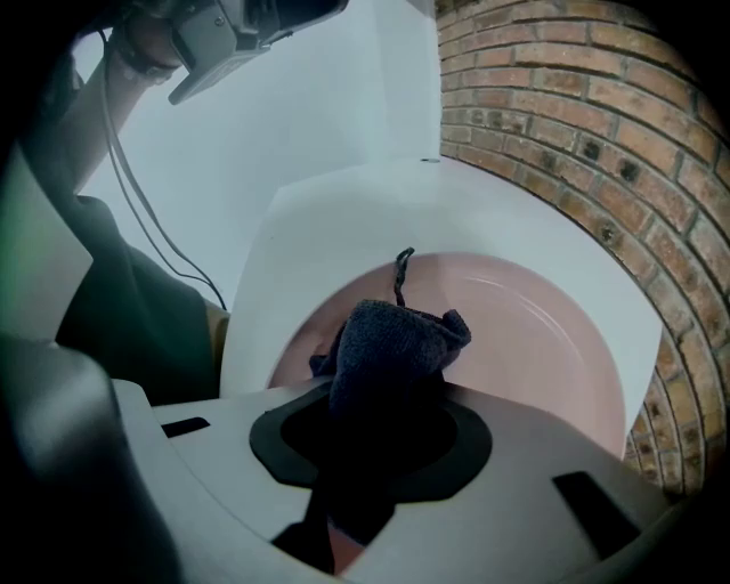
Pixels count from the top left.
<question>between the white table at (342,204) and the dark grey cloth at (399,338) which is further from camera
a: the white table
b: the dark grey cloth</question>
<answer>a: the white table</answer>
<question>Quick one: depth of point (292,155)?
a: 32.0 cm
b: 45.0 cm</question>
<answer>b: 45.0 cm</answer>
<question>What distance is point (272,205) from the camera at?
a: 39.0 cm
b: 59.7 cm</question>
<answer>a: 39.0 cm</answer>
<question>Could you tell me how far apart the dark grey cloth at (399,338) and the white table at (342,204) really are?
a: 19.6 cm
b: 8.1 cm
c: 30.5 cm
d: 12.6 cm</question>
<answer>c: 30.5 cm</answer>
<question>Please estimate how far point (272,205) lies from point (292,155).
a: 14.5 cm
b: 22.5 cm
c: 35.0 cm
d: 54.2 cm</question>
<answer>b: 22.5 cm</answer>
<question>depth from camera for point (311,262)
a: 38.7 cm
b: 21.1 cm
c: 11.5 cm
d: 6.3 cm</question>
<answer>b: 21.1 cm</answer>
